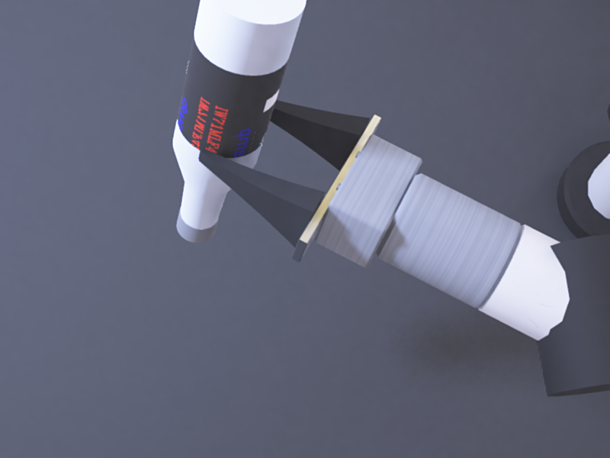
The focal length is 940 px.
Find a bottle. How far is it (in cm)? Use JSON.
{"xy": [229, 97], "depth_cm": 57.2}
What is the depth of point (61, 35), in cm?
101.7
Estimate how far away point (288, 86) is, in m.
1.00
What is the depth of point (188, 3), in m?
1.03
